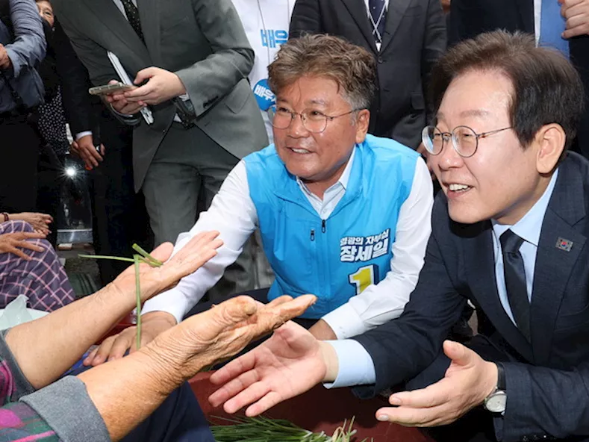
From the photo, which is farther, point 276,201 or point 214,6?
point 214,6

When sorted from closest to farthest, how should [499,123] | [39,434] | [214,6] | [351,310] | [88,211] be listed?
[39,434] → [499,123] → [351,310] → [214,6] → [88,211]

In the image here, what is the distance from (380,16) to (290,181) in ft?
3.81

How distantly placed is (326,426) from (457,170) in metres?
0.73

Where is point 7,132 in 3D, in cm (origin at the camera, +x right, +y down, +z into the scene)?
(-154, -48, 332)

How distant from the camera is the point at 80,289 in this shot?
12.0 feet

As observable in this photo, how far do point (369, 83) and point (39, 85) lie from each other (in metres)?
2.00

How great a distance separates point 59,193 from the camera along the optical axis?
4612mm

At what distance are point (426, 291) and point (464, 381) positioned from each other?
0.46 meters

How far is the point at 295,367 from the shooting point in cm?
147

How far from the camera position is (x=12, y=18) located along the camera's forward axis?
3186mm

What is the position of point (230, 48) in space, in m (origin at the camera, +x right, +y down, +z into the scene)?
(-0.26, -0.70, 2.60)

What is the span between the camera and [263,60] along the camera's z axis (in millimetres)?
3094

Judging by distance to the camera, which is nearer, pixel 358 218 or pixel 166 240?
pixel 358 218

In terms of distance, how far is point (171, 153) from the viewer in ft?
8.84

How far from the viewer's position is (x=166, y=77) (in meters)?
2.39

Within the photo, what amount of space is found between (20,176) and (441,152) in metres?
2.62

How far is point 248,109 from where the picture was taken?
2.74 meters

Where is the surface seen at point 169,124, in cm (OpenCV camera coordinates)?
(-52, -40, 264)

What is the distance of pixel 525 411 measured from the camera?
1482 mm

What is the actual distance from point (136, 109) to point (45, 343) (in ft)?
4.29

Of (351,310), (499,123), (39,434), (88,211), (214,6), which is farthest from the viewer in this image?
(88,211)
